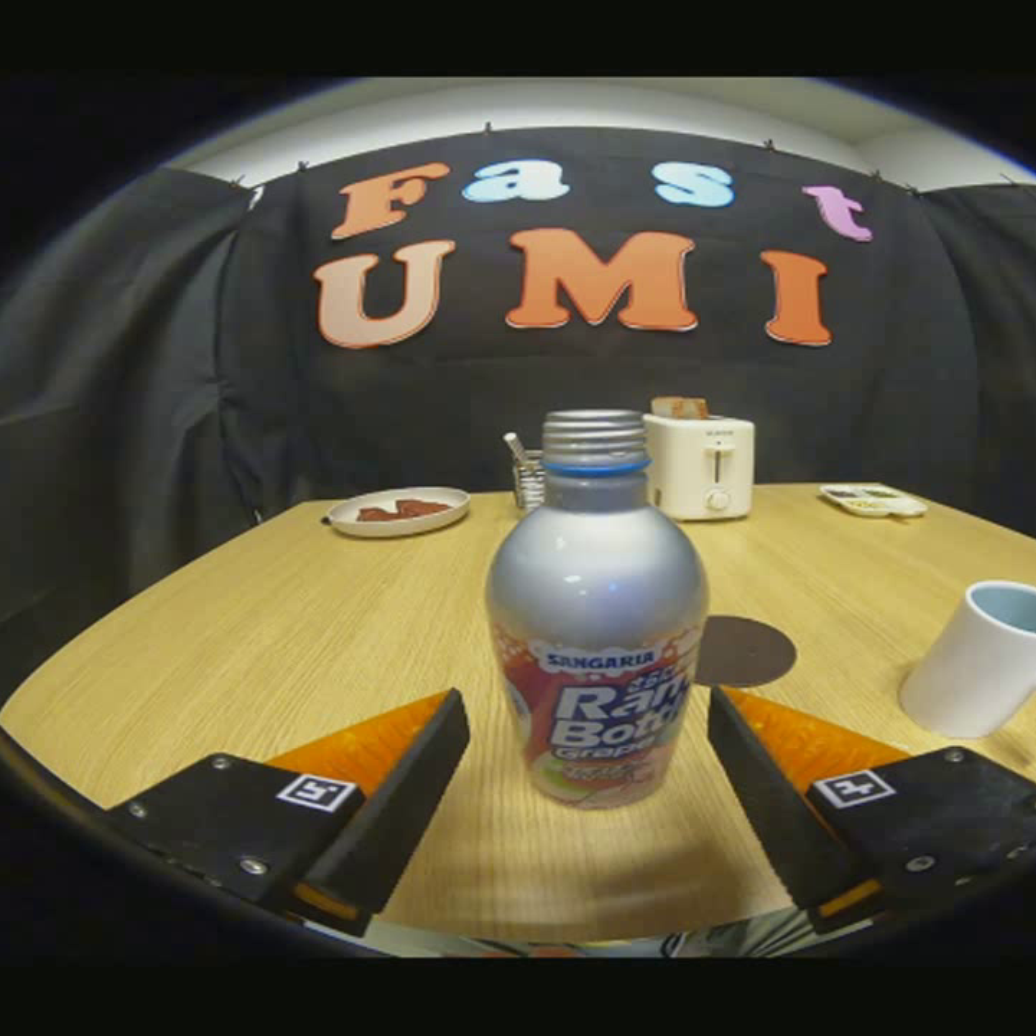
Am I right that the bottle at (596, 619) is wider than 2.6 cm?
Yep.
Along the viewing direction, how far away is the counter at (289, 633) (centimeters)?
About 28.4 cm.
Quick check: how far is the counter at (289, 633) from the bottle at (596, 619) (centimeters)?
About 27.5 cm.
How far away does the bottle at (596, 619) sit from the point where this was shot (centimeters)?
About 11.0 cm.
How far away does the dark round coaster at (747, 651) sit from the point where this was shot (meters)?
About 0.243 m.
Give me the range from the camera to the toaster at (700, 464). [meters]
About 0.519 m.
